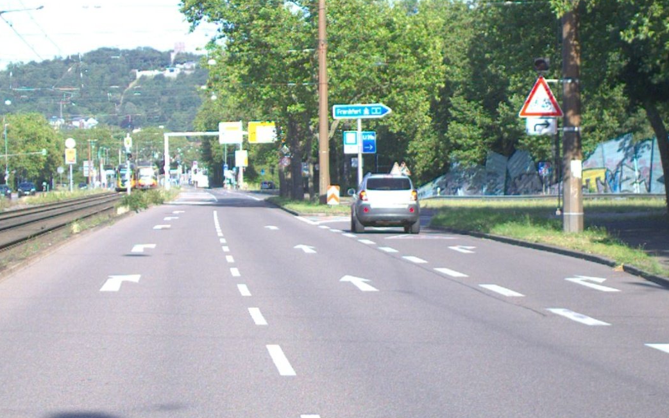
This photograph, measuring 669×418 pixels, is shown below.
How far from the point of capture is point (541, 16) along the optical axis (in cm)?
6742

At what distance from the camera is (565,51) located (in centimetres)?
6724

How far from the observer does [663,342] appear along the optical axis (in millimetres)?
20123

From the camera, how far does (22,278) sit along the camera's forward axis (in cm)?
3108

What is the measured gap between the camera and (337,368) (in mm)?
17374

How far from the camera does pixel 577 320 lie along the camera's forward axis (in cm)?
2311
